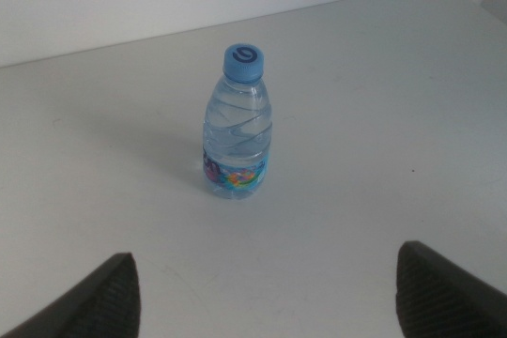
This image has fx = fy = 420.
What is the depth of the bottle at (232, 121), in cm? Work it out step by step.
Physical size ≈ 5.9 cm
Endpoints: (204, 121), (270, 121)
Apparent size = 270 − 204 = 66 px
Distance from the camera = focal length × physical size ÷ apparent size = 420 × 5.9 ÷ 66 = 37.5 cm
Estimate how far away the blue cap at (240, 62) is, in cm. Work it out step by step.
Physical size ≈ 2.9 cm
Endpoints: (224, 61), (262, 65)
Apparent size = √((262 − 224)² + (65 − 61)²) = 38 px
Distance from the camera = focal length × physical size ÷ apparent size = 420 × 2.9 ÷ 38 = 32.1 cm
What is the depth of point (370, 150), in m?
0.50
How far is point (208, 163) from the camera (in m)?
0.41
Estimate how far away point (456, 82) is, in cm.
59.7
